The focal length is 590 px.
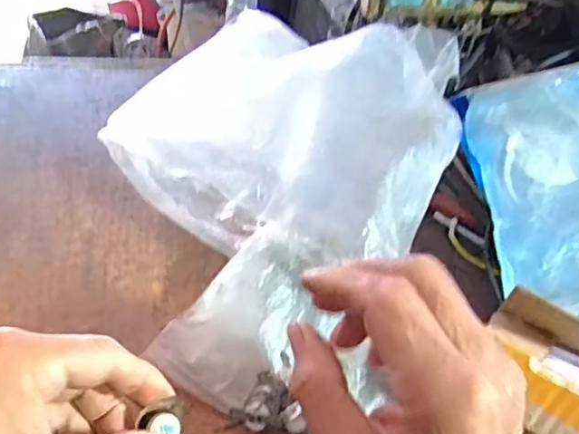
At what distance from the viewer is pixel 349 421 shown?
0.744 ft

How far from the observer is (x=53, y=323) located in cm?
35.8

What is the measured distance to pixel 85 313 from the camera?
1.206 ft

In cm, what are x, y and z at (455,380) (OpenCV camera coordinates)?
(5.5, 5.6, 20.2)

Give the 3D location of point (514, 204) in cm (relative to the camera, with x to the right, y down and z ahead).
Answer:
(15.6, -0.6, 44.9)

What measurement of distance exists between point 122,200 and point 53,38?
6.133ft

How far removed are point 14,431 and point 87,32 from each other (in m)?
2.208

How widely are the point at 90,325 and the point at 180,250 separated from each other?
90 mm

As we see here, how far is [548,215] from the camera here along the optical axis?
44.0 cm

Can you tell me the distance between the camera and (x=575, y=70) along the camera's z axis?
47.6 cm

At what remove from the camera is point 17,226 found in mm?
415

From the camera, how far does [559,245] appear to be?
42.1cm

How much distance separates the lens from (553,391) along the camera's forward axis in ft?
0.997

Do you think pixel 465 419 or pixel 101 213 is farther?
pixel 101 213

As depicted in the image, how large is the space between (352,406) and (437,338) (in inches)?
1.80

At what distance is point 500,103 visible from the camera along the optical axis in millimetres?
478

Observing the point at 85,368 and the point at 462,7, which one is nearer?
the point at 85,368

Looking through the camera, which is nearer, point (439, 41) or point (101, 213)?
point (101, 213)

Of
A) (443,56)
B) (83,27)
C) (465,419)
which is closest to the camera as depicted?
(465,419)

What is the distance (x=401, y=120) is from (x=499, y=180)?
9.7cm

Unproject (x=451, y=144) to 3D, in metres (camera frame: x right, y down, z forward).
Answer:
(0.109, -0.047, 0.436)

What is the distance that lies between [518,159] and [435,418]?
298 mm

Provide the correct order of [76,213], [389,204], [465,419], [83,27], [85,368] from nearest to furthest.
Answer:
[465,419]
[85,368]
[389,204]
[76,213]
[83,27]
